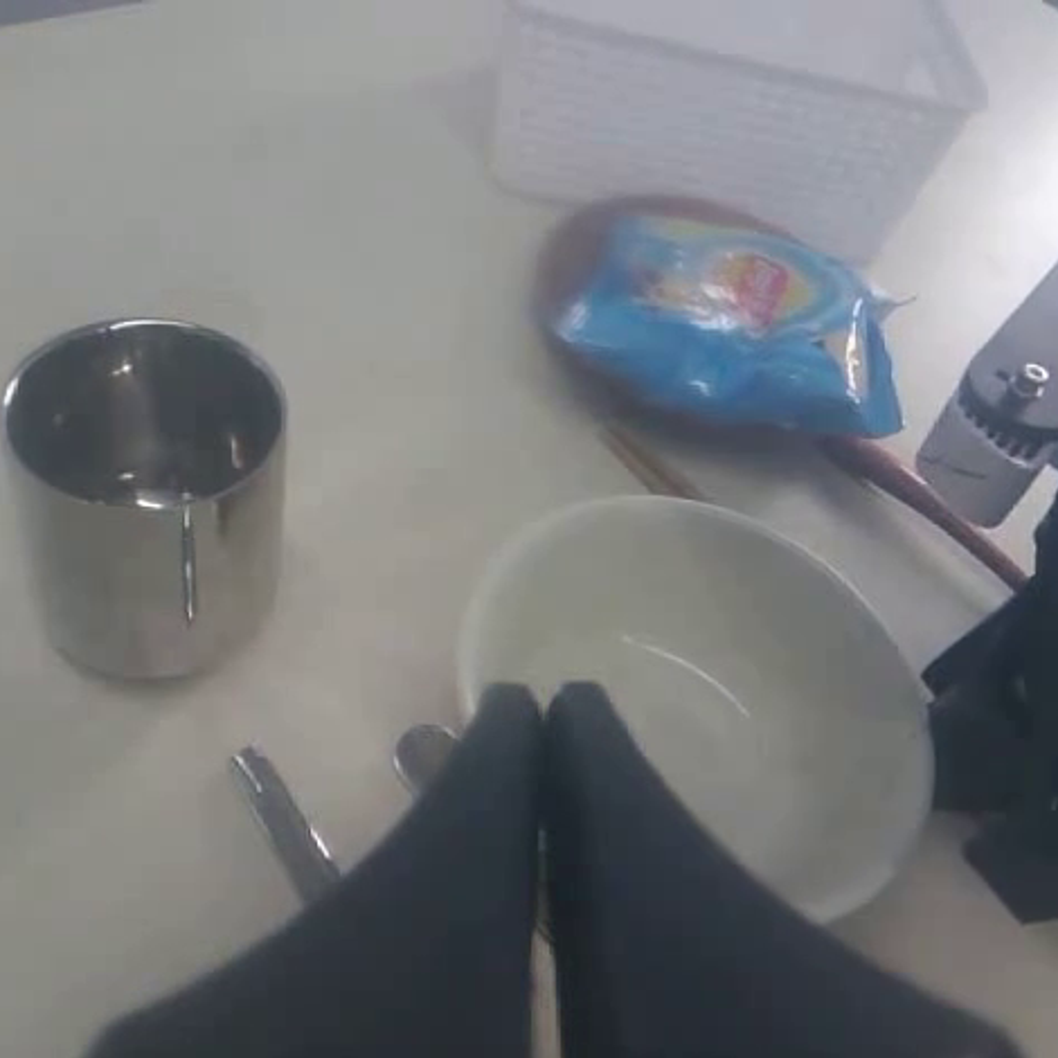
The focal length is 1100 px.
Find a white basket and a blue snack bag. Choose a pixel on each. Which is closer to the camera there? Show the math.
White basket: at (804, 113), depth ≈ 50.3 cm
Blue snack bag: at (728, 325), depth ≈ 42.5 cm
Depths: 42.5 < 50.3
Answer: blue snack bag
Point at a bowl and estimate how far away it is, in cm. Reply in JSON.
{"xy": [764, 687], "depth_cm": 36.3}
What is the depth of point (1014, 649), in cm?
31.8
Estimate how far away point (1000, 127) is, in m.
0.744
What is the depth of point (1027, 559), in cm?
45.5
